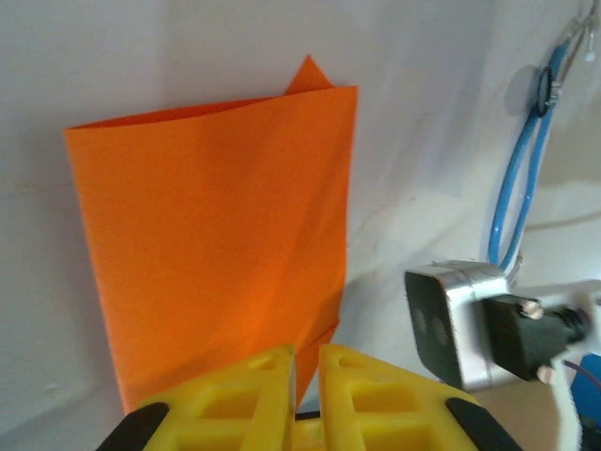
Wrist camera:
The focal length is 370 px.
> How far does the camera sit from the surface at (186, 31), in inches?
Looks like 3.1 in.
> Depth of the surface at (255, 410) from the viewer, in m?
Roughly 0.062 m from the viewpoint.
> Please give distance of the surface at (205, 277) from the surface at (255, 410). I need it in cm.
Estimated: 4.4 cm.
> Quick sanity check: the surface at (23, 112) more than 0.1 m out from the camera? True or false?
false
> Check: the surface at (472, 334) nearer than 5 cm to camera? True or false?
false
